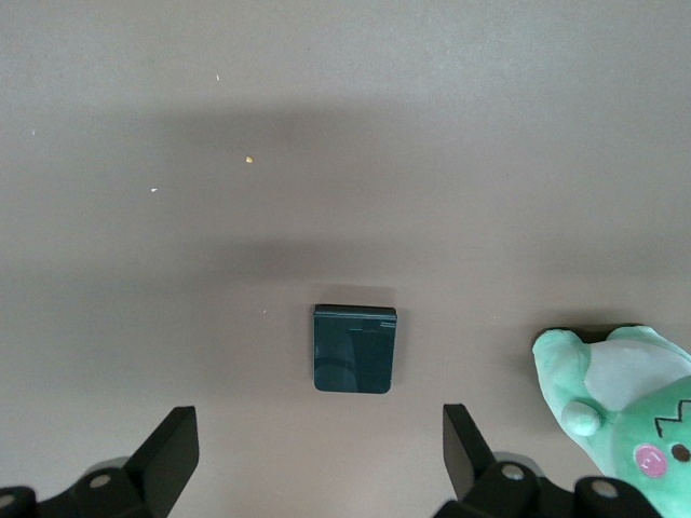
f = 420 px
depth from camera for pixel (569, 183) ~31.7 centimetres
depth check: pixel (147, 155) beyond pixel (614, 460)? yes
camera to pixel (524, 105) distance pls ~29.8 centimetres
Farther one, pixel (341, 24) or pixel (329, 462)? pixel (329, 462)
